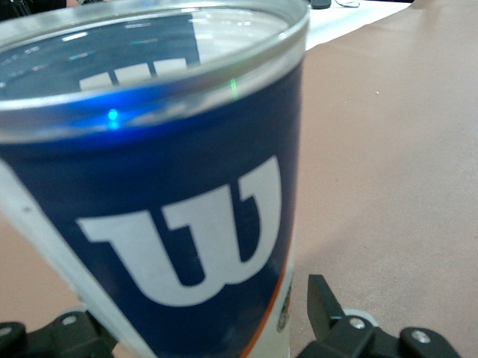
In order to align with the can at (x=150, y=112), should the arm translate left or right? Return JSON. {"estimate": "left"}
